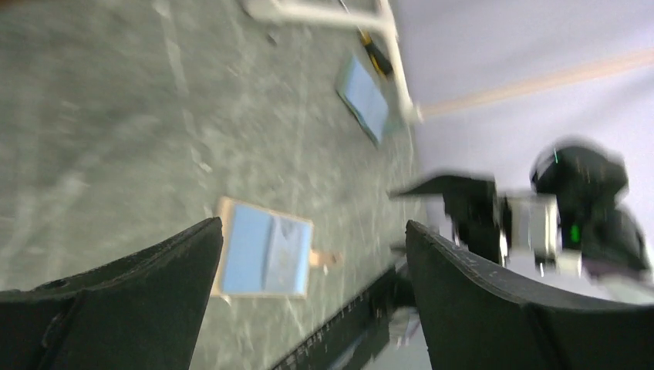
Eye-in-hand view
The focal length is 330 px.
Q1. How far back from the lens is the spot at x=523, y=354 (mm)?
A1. roughly 61 millimetres

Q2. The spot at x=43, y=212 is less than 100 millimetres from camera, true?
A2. no

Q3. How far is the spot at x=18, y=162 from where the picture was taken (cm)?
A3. roughly 23.6 centimetres

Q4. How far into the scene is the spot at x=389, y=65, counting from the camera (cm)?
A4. roughly 66.9 centimetres

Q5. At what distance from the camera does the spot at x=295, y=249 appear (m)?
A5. roughly 0.448 metres

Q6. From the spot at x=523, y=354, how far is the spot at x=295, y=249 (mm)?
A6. roughly 398 millimetres

